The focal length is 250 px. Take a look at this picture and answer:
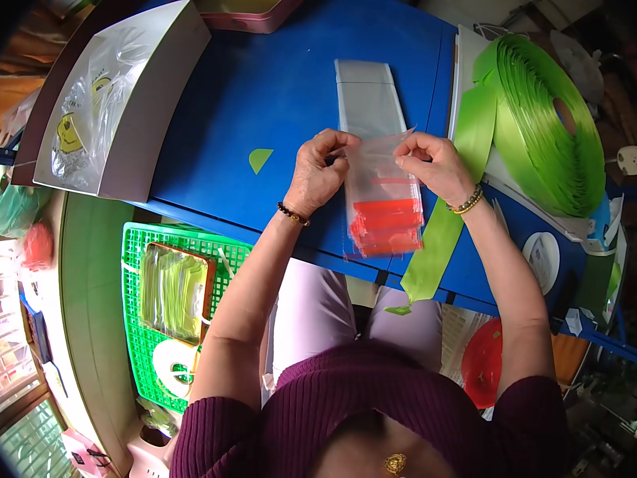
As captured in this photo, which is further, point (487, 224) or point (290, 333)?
point (290, 333)

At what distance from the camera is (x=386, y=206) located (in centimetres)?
33.7

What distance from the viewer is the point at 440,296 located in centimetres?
35.5

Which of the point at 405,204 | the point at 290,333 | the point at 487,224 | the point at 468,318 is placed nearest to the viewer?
the point at 487,224

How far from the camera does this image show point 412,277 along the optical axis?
35.3cm

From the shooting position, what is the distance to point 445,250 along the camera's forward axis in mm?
350

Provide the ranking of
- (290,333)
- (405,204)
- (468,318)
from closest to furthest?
(405,204)
(290,333)
(468,318)

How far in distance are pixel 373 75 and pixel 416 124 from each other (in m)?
0.11

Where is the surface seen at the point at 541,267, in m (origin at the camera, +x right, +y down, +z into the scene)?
(0.455, 0.053, 0.341)

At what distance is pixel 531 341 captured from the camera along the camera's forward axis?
0.601 feet

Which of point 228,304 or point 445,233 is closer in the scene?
point 228,304

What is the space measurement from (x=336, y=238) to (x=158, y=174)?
1.027 feet

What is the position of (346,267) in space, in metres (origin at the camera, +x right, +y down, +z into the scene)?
(0.040, 0.042, 0.351)

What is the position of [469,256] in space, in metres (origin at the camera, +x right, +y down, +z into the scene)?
(0.251, 0.027, 0.351)

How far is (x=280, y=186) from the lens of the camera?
34.6cm

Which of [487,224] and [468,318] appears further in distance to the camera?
[468,318]

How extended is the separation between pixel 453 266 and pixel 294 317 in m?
0.30

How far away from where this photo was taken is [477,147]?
0.954 ft

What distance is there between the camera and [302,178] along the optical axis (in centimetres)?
28.1

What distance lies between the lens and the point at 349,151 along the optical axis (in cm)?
33.4

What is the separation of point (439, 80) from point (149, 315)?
84.0 cm

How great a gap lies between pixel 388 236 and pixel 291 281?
0.691 feet

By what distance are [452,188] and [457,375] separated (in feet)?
2.22
